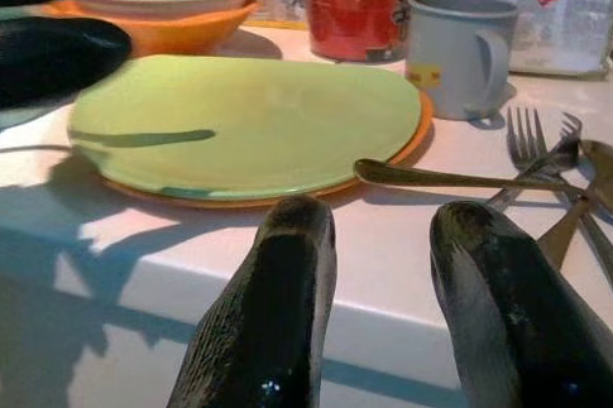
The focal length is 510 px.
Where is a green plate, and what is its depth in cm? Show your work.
Pixel: (177, 126)
Edge pixels: (70, 121), (410, 138)
Apparent size = √((410 − 70)² + (138 − 121)²) = 340 px
Actual size ≈ 20.1 cm
Distance = focal length × actual size / apparent size = 510 × 20.1 / 340 = 30.1 cm
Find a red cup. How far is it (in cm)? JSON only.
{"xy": [358, 12], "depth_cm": 47.8}
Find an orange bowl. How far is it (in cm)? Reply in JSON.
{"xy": [195, 34], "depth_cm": 41.8}
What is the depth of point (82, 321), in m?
0.266
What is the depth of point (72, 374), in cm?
29.7
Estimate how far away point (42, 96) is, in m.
0.143
